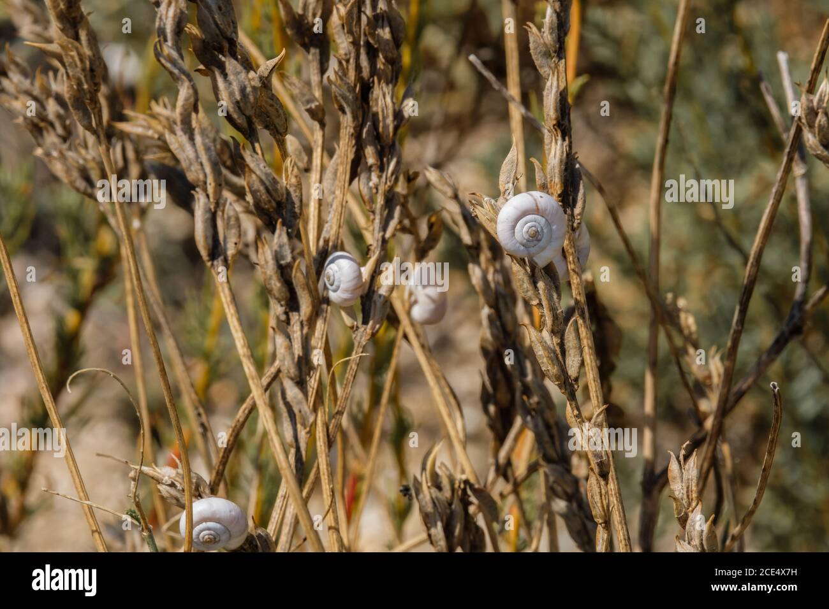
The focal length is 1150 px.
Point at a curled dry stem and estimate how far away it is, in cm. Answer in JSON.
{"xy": [141, 457], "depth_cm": 23.3}
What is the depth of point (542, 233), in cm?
22.8
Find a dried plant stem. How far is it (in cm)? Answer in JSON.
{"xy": [155, 343], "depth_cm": 23.0}
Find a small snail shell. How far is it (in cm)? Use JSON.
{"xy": [532, 226], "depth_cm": 22.7}
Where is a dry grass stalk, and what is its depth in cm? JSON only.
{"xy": [762, 471], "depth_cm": 24.0}
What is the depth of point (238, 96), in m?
0.238
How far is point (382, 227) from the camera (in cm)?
26.9
